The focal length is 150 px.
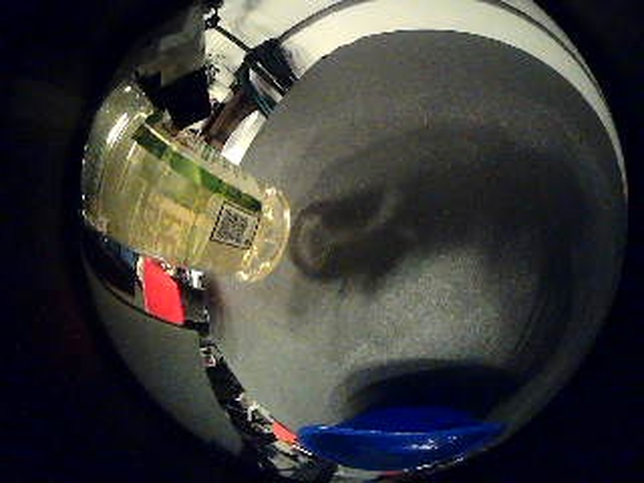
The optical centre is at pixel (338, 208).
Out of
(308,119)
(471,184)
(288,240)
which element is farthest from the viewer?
(308,119)

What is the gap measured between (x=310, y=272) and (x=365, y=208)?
0.250 feet

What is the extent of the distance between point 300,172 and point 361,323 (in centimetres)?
17.0

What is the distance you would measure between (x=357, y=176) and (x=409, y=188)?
51 millimetres

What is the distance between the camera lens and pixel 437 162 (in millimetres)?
114

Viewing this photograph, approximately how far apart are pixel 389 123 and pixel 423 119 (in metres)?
0.04

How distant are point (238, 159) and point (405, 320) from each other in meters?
0.81

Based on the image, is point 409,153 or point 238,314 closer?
point 409,153

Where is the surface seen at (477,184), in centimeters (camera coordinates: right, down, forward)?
(9.4, -1.7, 9.5)

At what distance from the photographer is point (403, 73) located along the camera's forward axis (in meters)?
0.17

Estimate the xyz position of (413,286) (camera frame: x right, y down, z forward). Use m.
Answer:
(0.042, 0.055, 0.094)

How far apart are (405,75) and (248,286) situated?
0.36m

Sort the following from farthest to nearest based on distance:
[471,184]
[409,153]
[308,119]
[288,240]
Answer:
[308,119]
[288,240]
[409,153]
[471,184]

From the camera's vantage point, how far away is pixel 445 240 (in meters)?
0.10

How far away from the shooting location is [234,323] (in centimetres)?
15.2

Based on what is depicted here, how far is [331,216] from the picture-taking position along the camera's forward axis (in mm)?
139

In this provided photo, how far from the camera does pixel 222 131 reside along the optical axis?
2.054 ft

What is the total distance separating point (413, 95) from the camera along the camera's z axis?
0.492ft

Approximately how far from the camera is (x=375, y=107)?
16.6 cm

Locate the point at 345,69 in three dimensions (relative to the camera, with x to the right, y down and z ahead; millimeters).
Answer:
(-17, -285, 246)

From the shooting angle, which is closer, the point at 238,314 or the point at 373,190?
the point at 373,190

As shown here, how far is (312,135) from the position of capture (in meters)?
0.20

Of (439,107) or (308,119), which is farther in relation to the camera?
(308,119)
